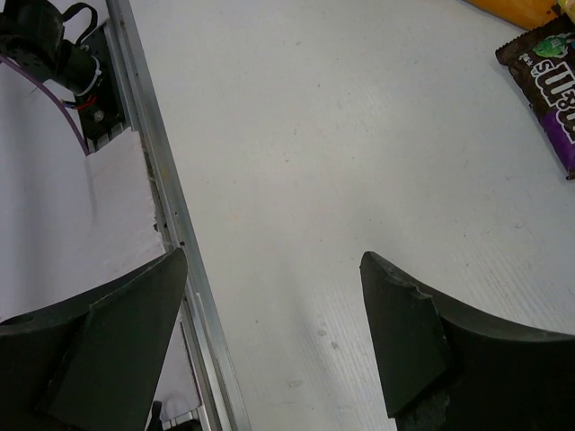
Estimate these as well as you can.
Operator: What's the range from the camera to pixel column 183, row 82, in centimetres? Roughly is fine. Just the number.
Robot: 47
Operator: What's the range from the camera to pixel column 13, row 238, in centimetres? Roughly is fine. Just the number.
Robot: 57
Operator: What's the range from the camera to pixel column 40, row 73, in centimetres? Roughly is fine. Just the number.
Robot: 47
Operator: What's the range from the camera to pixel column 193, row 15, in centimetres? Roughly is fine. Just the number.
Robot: 50
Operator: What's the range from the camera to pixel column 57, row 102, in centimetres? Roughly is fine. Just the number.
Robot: 53
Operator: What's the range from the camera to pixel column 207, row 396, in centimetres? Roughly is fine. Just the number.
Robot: 35
